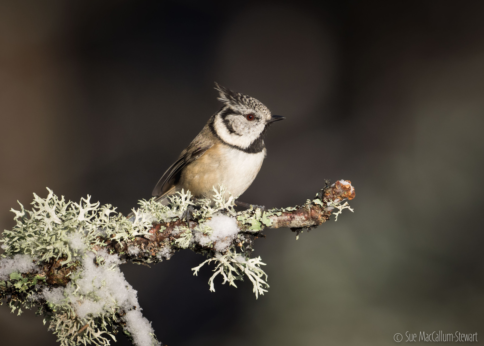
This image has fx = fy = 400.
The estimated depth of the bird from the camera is 9.1 inches.
